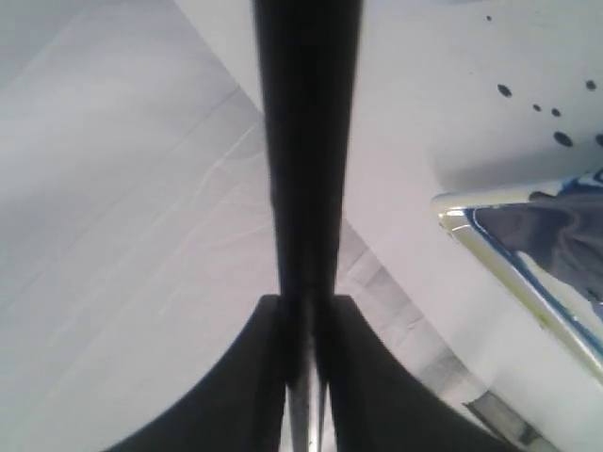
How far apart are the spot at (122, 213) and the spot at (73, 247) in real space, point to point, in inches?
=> They're about 2.6 in apart.
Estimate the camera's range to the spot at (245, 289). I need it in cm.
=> 70.0 cm or so.
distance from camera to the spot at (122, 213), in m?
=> Looks like 0.559 m.
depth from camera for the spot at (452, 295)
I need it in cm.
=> The depth is 48.2 cm.
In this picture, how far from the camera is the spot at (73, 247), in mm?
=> 546 mm.
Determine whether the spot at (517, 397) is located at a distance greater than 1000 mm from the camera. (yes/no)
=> No.
